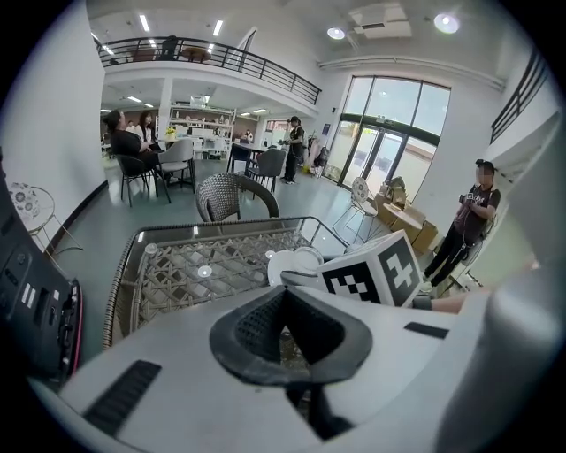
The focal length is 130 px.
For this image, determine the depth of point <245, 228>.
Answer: Looking through the camera, point <245, 228> is about 39 centimetres away.
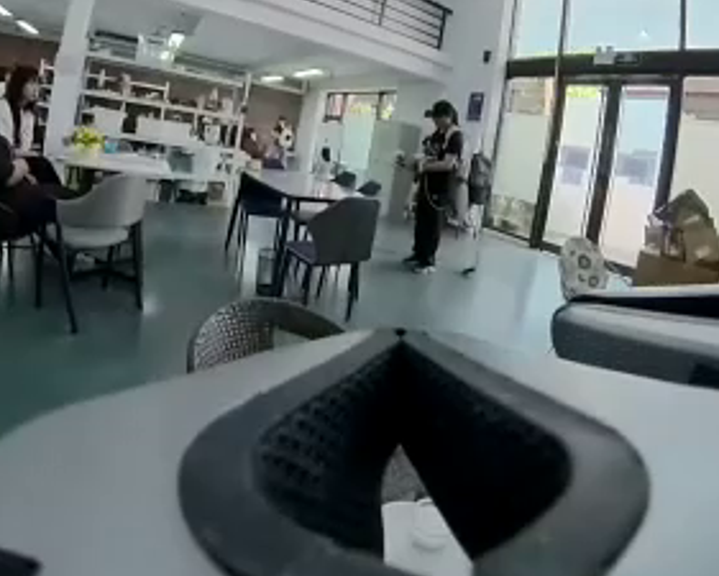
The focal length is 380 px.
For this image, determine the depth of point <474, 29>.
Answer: Looking through the camera, point <474, 29> is about 474 centimetres away.
